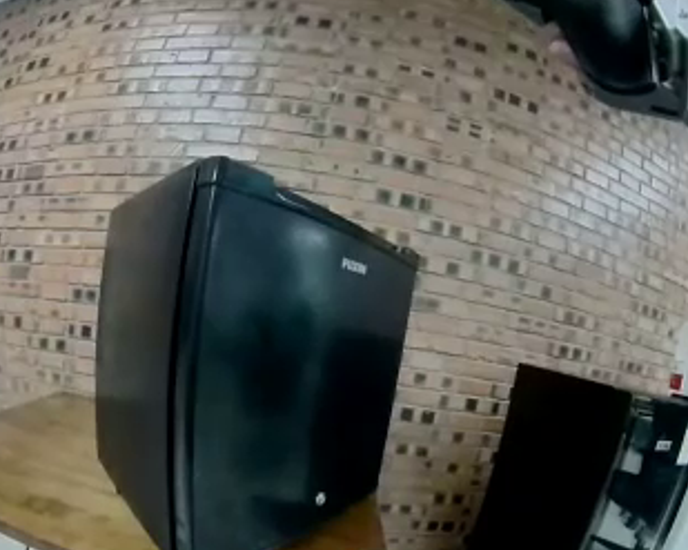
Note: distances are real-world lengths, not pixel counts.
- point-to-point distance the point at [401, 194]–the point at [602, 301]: 0.846 metres
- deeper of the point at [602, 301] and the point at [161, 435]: the point at [602, 301]
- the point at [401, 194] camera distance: 1.081 metres
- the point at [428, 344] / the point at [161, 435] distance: 0.868 metres
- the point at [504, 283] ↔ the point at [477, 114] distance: 0.590 metres
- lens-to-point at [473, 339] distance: 1.049 metres
